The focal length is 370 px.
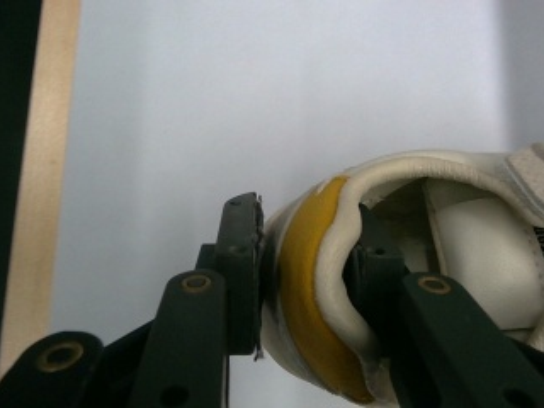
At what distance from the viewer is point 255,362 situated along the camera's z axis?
6.02 inches

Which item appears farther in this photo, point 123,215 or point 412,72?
point 412,72

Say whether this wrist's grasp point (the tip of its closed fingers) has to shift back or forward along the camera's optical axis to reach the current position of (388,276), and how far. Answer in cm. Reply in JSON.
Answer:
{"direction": "back", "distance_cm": 3.8}

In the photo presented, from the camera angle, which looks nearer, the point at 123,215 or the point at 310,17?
the point at 123,215

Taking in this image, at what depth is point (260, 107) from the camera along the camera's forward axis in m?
0.169

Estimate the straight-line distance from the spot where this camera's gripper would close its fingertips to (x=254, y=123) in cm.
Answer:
7.1

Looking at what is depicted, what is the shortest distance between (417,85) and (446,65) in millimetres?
21

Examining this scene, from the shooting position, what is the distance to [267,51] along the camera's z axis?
0.571 ft

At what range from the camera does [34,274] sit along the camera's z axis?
0.144 metres

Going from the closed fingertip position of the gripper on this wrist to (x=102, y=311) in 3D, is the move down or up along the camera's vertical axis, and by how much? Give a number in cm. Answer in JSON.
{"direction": "down", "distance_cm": 3.7}

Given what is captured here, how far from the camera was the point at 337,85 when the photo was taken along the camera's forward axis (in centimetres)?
17.7

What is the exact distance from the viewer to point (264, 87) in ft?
0.561

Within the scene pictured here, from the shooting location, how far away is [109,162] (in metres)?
0.155

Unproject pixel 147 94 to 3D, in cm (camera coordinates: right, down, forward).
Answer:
(-5.5, -4.9, 16.2)

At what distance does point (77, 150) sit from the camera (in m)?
0.154

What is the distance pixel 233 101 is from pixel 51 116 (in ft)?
0.257

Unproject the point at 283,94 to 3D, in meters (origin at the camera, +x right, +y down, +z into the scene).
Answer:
(0.005, -0.051, 0.172)

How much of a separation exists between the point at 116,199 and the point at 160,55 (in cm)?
6.8

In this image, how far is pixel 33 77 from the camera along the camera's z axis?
15.5cm

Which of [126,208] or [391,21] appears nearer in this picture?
[126,208]

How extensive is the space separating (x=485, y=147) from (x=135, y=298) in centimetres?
17.8

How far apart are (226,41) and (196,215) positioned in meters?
0.082

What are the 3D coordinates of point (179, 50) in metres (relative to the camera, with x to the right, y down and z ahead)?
(-0.042, -0.070, 0.167)

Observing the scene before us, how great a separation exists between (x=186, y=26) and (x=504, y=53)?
0.163 meters

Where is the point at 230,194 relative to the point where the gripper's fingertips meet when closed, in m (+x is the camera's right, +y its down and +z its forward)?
(-0.024, -0.011, 0.049)
